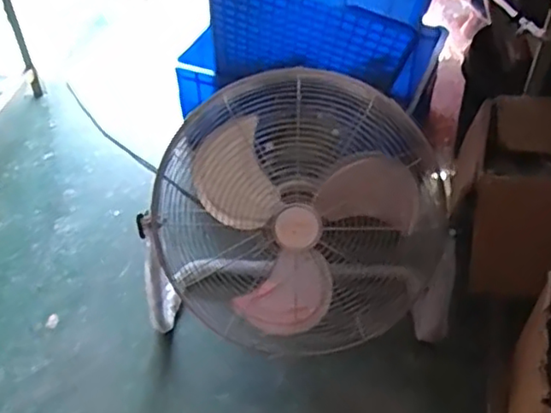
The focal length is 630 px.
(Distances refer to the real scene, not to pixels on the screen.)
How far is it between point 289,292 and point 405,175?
270mm

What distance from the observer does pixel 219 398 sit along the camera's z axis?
1125 millimetres

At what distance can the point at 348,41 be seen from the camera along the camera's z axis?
1.091 meters

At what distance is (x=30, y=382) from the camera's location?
1.208 meters

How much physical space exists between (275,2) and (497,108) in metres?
0.415

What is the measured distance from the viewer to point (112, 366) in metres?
1.218

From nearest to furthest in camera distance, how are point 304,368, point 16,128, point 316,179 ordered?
point 316,179 < point 304,368 < point 16,128

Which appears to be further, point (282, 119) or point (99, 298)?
point (99, 298)

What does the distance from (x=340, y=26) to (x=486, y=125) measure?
0.995 ft

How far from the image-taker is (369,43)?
3.548 ft

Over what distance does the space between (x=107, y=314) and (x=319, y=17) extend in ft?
2.365

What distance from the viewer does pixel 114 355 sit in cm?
123.3

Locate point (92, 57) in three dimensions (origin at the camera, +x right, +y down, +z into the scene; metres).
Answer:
(-0.563, -0.459, 1.940)

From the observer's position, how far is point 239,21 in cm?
109.5

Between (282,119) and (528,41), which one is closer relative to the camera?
(282,119)

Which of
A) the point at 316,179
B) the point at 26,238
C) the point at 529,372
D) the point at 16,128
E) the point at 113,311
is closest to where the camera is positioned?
the point at 529,372

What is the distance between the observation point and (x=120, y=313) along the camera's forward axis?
4.215ft

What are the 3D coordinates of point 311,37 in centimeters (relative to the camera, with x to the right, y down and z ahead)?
(6.3, -29.6, 111.4)

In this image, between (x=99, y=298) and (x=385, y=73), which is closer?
(x=385, y=73)

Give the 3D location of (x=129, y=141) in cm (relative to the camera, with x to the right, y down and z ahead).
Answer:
(-48.4, -21.7, 208.9)

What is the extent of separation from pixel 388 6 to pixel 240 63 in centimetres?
31.4

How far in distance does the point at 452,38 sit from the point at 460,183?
789 mm

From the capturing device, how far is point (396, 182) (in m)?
1.005
